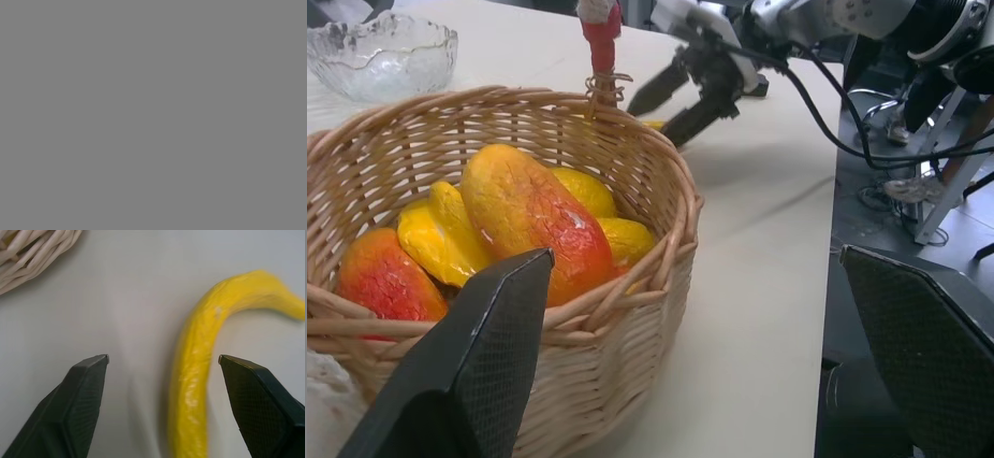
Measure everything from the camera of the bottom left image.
- deeper object, the spot at x=143, y=442 vs the spot at x=300, y=330: the spot at x=300, y=330
- deeper object, the spot at x=180, y=390 vs the spot at x=263, y=374: the spot at x=180, y=390
- camera range to the banana located at x=197, y=367: 10.1 centimetres
- the spot at x=181, y=352 z distance from camera: 10.6 centimetres
- d(the spot at x=300, y=330, the banana located at x=197, y=367): 10.5 centimetres
- camera-to-spot at x=43, y=264 distance: 11.9 centimetres
- camera-to-spot at x=234, y=287 distance: 11.8 centimetres
- Euclidean the spot at x=181, y=352–the spot at x=143, y=442: 6.0 centimetres
